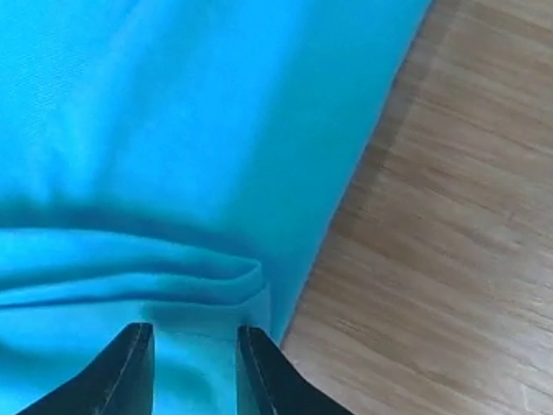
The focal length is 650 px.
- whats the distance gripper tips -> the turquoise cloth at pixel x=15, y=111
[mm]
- 73 mm
